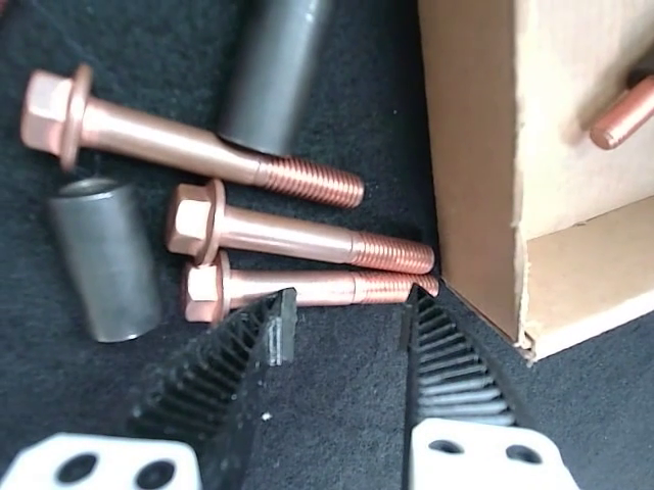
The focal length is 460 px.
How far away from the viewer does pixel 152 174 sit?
13.1 cm

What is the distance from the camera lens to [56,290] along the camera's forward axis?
0.448ft

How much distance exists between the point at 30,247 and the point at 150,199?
0.116ft

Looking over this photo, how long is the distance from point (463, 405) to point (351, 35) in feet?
0.343

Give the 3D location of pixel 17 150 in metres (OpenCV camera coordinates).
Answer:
(-0.078, -0.023, 0.121)

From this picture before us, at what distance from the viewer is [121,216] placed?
0.119 metres

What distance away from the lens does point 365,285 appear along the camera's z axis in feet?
0.530

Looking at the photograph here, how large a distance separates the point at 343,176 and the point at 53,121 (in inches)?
3.09

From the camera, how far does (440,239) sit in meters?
0.175

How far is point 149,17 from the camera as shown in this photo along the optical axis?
117 mm

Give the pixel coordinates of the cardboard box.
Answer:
(480, 153)

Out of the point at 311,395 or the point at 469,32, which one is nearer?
the point at 469,32

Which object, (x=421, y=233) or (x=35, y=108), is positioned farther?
(x=421, y=233)

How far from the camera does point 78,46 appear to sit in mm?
116

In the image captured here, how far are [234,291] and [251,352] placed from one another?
0.115ft

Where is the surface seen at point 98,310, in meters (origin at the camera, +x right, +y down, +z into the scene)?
(-0.059, 0.019, 0.125)

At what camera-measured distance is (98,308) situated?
0.125 meters
